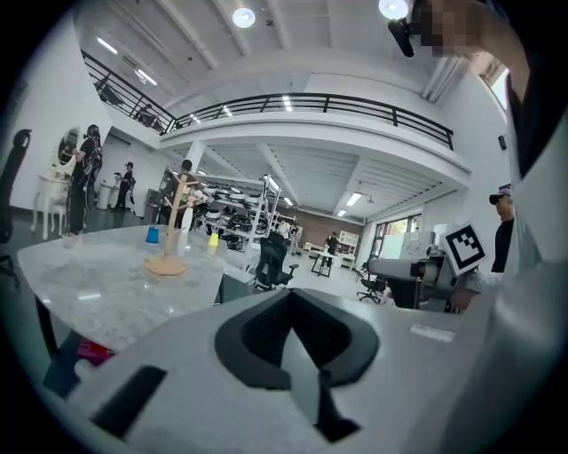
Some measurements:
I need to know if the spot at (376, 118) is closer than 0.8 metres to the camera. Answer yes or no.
No.
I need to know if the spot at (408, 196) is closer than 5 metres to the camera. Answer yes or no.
Yes.
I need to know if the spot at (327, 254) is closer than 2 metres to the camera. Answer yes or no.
No.
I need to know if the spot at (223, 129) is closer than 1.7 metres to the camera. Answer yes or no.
No.
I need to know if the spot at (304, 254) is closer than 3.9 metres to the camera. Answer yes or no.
No.
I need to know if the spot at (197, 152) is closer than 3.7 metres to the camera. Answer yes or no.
Yes.
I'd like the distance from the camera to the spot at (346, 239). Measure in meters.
5.42 metres.
